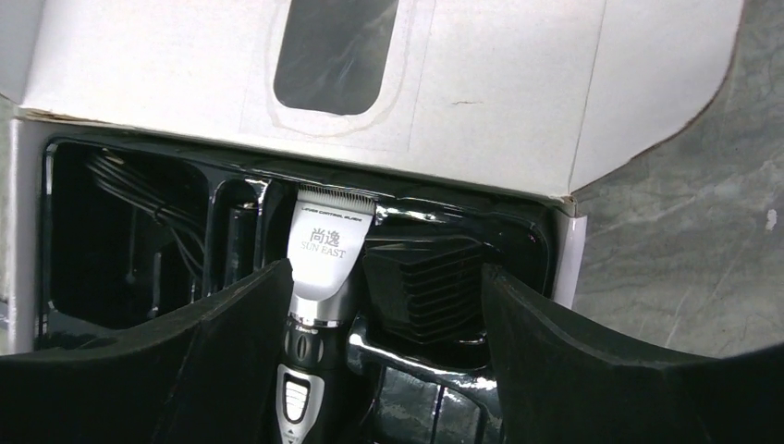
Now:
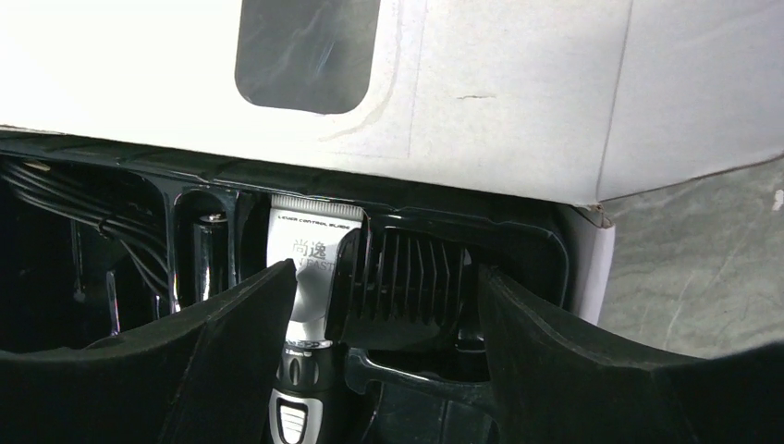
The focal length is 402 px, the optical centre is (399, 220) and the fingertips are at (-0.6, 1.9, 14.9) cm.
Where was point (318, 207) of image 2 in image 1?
[336, 201]
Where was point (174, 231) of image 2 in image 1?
[213, 217]
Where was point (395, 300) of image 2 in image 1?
[397, 289]
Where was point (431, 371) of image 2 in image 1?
[426, 357]
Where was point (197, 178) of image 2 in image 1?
[238, 168]
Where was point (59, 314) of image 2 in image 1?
[111, 295]
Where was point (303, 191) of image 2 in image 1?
[324, 182]
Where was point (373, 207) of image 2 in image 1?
[382, 198]
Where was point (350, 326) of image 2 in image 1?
[355, 310]
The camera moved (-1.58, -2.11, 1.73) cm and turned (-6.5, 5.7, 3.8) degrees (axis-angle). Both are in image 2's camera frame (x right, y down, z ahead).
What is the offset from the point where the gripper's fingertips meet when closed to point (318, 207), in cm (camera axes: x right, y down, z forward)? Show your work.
Same point in image 1: (336, 201)
Lens distortion: small
With the camera's turn undone = (336, 201) rotated by (6.5, -5.7, -3.8) degrees = (291, 160)
Parallax in y = 160 - 207 = -47 px
Pixels from centre = 160 - 220 = -60 px
Depth = (focal length * move down - pixels from centre * move ahead) / parallax = (402 * (-2.11) - (-60) * 1.73) / (-47) = (-848.22 - (-103.8)) / (-47) = -744.42 / (-47) = 15.8 cm
Right of the camera = (x - centre x) * depth / focal length = (318 - 399) * 15.8 / 402 = -3.2 cm
Down from the camera = (y - centre y) * depth / focal length = (207 - 220) * 15.8 / 402 = -0.5 cm
From the fingertips = (right, down, depth) - fingertips = (-3.2, -0.5, 15.8) - (-0.6, 1.9, 14.9) = (-2.6, -2.4, 0.9) cm
Would the fingertips close on that exact spot? no
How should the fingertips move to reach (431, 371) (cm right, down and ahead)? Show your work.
Same point in image 1: (426, 357)
Lens distortion: small
With the camera's turn undone = (426, 357) rotated by (6.5, -5.7, -3.8) degrees = (393, 307)
Parallax in y = 307 - 371 = -64 px
Pixels from centre = 307 - 220 = 87 px
Depth = (focal length * move down - pixels from centre * move ahead) / parallax = (402 * (-2.11) - 87 * 1.73) / (-64) = (-848.22 - 150.51) / (-64) = -998.73 / (-64) = 15.6 cm
Right of the camera = (x - centre x) * depth / focal length = (431 - 399) * 15.6 / 402 = 1.2 cm
Down from the camera = (y - centre y) * depth / focal length = (371 - 220) * 15.6 / 402 = 5.9 cm
From the fingertips = (right, down, depth) - fingertips = (1.2, 5.9, 15.6) - (-0.6, 1.9, 14.9) = (1.8, 4.0, 0.7) cm
Would the fingertips close on that exact spot? no
